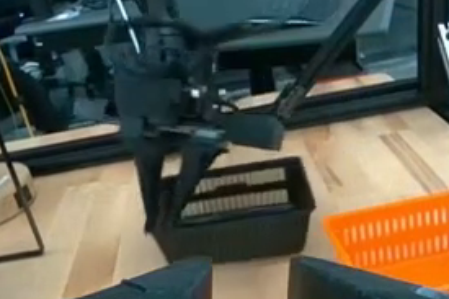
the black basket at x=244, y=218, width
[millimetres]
87mm
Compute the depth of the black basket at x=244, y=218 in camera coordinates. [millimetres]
479mm
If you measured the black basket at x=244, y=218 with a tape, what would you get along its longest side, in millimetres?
129mm
